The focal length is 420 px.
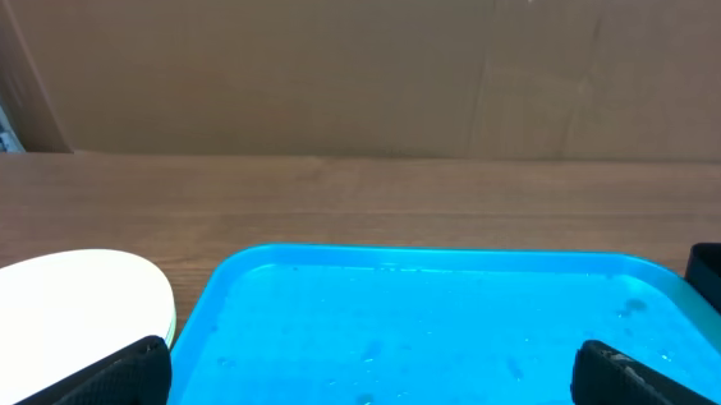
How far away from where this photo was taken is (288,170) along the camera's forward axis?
578mm

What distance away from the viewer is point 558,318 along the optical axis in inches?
12.88

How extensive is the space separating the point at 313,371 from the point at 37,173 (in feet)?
1.663

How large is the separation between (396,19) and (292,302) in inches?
15.05

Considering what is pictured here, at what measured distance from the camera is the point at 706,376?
0.278 m

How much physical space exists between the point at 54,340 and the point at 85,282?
0.051m

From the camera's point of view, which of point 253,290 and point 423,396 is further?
point 253,290

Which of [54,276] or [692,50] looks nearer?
[54,276]

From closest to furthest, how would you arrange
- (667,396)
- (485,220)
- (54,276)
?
(667,396) → (54,276) → (485,220)

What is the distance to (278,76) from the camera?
0.588 meters

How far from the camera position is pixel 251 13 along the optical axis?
0.548 metres

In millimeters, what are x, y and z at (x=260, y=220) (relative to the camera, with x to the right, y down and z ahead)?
(-111, 20, 462)

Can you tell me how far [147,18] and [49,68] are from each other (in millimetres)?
185

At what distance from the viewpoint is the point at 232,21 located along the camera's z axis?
557 millimetres

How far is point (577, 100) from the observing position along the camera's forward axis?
57.7 cm

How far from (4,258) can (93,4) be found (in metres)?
0.360

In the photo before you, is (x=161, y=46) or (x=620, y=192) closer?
(x=620, y=192)

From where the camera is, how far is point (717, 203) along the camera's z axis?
0.506 meters

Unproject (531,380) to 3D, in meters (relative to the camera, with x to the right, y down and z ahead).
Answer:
(0.117, 0.122, 0.276)

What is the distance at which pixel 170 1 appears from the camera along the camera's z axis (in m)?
0.553

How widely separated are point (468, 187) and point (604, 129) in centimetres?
24.2

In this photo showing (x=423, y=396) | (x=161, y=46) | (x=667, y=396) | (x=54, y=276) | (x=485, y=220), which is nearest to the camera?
(x=667, y=396)

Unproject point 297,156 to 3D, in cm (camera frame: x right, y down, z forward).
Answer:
(-9.3, -6.8, 62.1)
